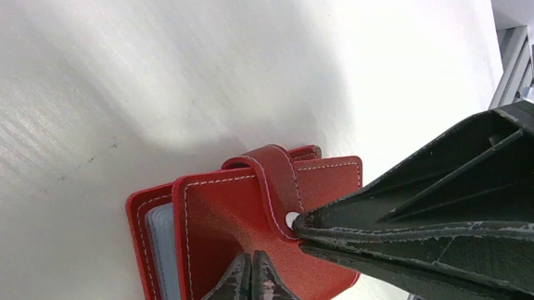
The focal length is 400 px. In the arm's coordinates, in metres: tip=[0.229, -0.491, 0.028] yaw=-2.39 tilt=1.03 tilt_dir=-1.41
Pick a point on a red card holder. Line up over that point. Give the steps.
Red card holder: pixel (234, 202)
Going straight down, the gripper lands at: (250, 258)
Error right in the picture ~ -0.009 m
Error up in the picture ~ 0.022 m
Picture right, in the arm's axes = (cos(yaw), sin(yaw)) = (cos(-2.39), sin(-2.39)) = (-0.731, -0.683)
Picture up, in the arm's axes = (-sin(yaw), cos(yaw)) = (0.683, -0.731)
Move = error right * picture right + error up * picture up = -0.009 * (-0.731, -0.683) + 0.022 * (0.683, -0.731) = (0.022, -0.010) m
Target = tip + move = (0.229, -0.491) + (0.022, -0.010) = (0.251, -0.501) m
Length of the move = sqrt(0.022**2 + (-0.010)**2) = 0.024 m
Lined up to begin with (within 0.02 m)? 0.024 >= 0.02, so no
